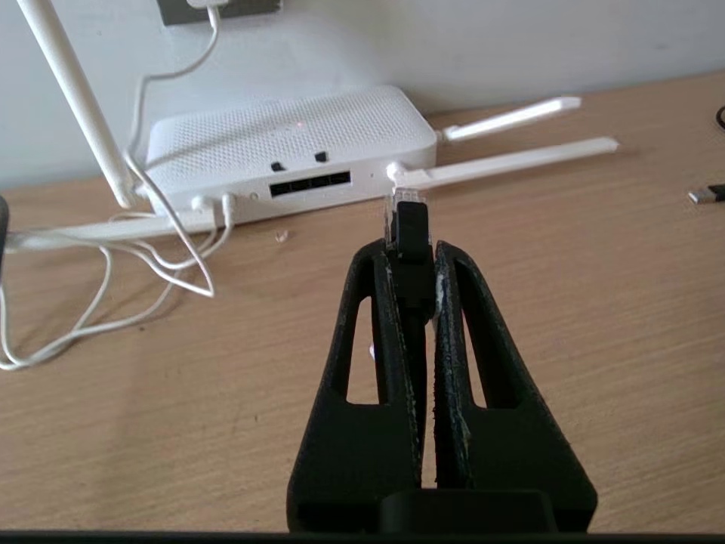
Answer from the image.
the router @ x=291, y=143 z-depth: 34.1 cm.
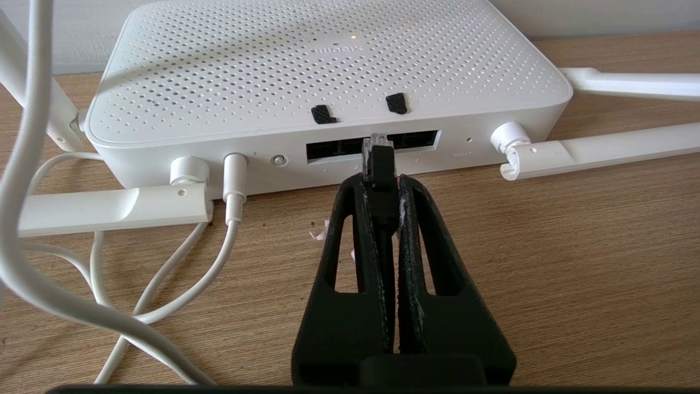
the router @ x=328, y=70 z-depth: 15.3 cm.
